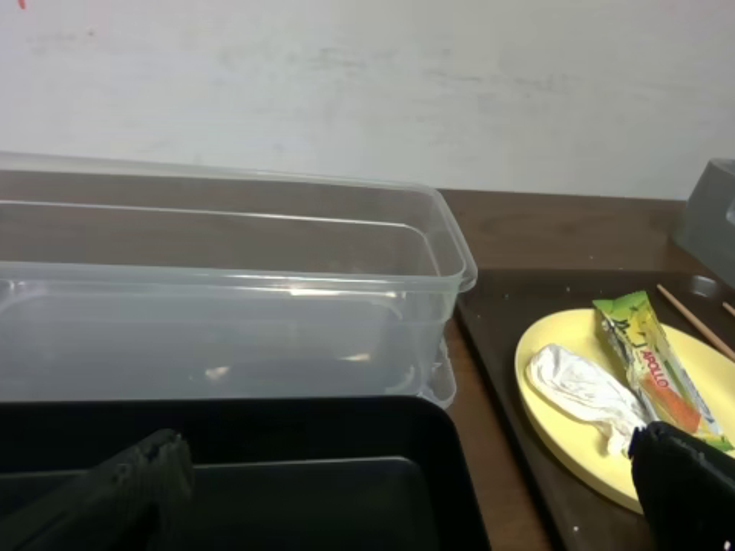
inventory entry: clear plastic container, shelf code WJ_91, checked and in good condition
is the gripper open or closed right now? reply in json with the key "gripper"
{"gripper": "open"}
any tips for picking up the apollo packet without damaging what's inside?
grip it gently, don't squeeze
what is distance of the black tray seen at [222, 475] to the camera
26.7 cm
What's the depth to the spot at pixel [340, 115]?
56.6 cm
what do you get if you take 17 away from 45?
28
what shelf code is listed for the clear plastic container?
WJ_91
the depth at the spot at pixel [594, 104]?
59.9 cm
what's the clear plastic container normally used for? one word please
storage
